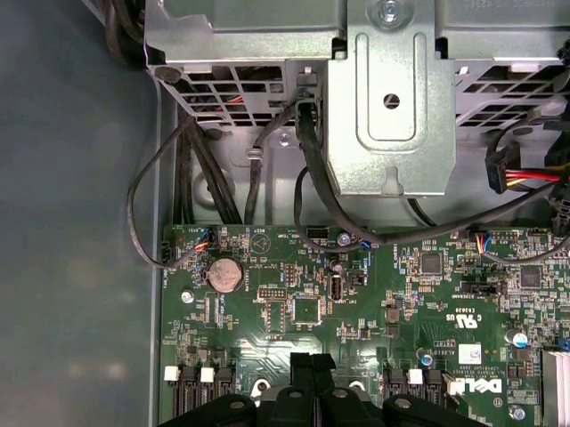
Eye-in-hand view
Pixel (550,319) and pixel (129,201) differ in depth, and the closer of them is pixel (129,201).
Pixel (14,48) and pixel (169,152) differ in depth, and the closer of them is pixel (14,48).
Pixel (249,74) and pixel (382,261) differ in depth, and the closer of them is pixel (249,74).
